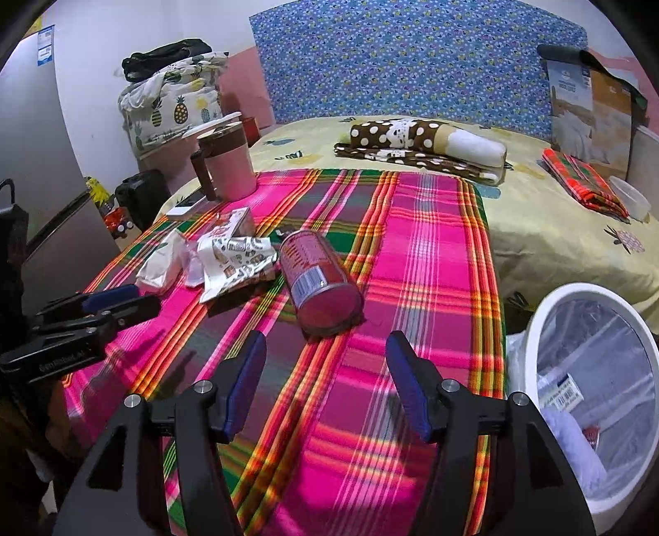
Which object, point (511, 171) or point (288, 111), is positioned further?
point (288, 111)

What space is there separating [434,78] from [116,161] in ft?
5.646

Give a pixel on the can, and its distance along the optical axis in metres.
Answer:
(319,282), 0.171 metres

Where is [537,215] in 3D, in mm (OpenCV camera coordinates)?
(447, -114, 404)

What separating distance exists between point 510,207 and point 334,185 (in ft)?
1.257

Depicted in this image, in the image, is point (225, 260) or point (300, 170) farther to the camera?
point (300, 170)

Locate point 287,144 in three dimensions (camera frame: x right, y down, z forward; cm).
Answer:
(-17.0, -51.3, 96.1)

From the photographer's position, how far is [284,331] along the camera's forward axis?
205 millimetres

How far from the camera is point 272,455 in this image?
0.127 meters

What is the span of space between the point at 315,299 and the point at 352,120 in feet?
4.146

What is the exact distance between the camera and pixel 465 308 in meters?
0.194

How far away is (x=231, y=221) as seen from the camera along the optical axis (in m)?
0.297

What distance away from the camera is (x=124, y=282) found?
294mm

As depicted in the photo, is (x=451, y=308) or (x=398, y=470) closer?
(x=398, y=470)

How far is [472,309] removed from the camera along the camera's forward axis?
0.192m

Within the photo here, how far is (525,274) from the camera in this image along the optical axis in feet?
1.341

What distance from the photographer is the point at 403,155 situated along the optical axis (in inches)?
25.50

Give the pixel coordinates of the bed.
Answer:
(557, 234)

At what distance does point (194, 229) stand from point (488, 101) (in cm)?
137.6
